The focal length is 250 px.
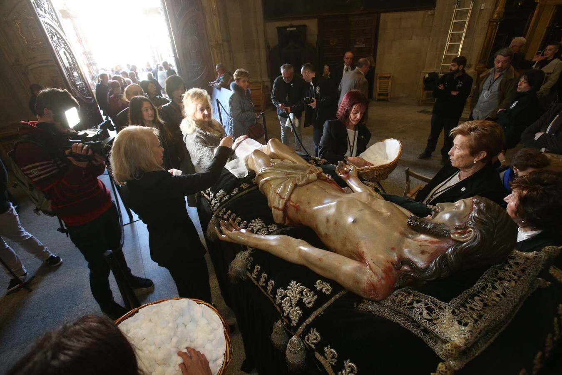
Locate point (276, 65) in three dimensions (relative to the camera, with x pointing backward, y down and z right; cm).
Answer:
(-921, -441, -16)

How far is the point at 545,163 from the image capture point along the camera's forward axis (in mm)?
1815

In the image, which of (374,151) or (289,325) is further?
(374,151)

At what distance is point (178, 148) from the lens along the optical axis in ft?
10.6

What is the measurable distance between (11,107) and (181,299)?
6.75 metres

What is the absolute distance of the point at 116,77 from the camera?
6.84 metres

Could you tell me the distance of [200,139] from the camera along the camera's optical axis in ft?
8.09

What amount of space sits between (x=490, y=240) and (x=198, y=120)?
2.45 metres

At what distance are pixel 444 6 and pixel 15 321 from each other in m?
11.2

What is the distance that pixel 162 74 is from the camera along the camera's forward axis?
9641 millimetres

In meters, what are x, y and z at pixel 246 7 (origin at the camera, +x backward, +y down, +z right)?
(-8.18, -5.78, -1.11)

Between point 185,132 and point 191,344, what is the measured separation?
6.61 ft

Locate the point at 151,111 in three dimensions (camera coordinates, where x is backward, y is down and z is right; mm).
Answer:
(-2734, -817, -1391)

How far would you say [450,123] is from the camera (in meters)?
4.38

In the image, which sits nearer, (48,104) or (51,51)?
(48,104)

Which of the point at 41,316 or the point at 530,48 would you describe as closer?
the point at 41,316

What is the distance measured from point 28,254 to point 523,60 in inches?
377

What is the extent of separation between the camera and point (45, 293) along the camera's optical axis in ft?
8.59

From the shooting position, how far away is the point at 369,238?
1287 millimetres

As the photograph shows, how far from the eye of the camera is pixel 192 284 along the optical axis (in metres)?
1.86

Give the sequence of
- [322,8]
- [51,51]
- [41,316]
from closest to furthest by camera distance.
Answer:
[41,316] → [51,51] → [322,8]

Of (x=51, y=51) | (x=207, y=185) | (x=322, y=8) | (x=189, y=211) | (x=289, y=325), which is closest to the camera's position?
(x=289, y=325)

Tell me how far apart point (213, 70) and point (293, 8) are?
5.24m
